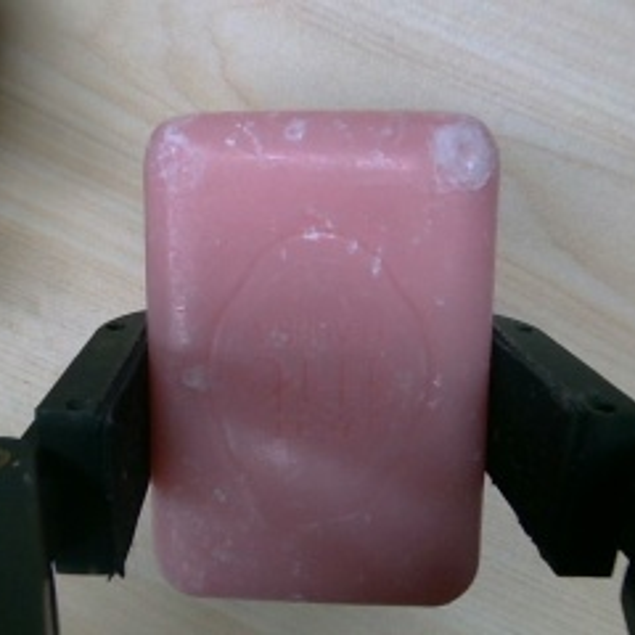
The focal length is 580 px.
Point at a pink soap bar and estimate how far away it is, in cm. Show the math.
Pixel: (321, 210)
Opposite edges: (321, 115), (321, 599)
Apparent span = 599 − 115 = 484 px
Actual span ≈ 6.8 cm
Distance = focal length × actual span / apparent span = 580 × 6.8 / 484 = 8.1 cm
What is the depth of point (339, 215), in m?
0.076
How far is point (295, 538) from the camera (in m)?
0.082
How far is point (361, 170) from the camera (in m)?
0.074
